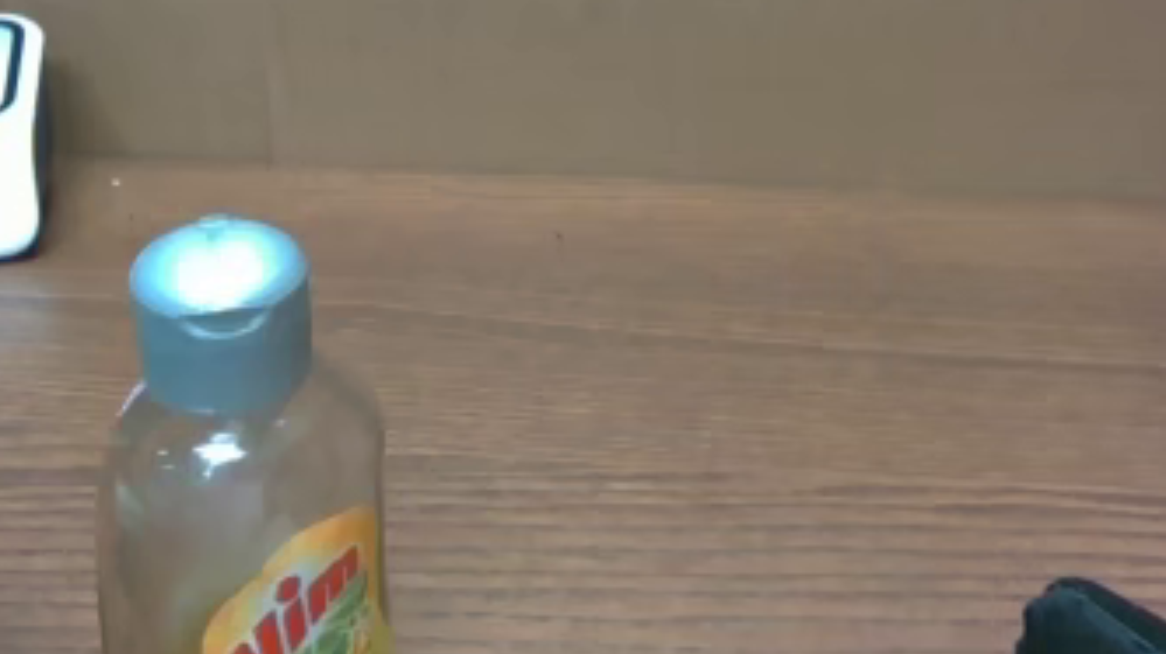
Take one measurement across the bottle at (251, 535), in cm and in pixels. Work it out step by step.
Physical size ≈ 5.3 cm
Edge pixels: (100, 543), (379, 529)
Apparent size = sqrt((379 - 100)^2 + (543 - 529)^2) = 279 px
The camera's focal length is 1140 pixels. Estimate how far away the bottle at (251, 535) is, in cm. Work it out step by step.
Depth = focal length * physical size / apparent size = 1140 * 5.3 / 279 = 21.7 cm
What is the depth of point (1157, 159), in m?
0.600
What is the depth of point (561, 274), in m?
0.532
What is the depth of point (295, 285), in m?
0.196
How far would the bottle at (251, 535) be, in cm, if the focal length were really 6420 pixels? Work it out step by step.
Depth = focal length * physical size / apparent size = 6420 * 5.3 / 279 = 122.0 cm
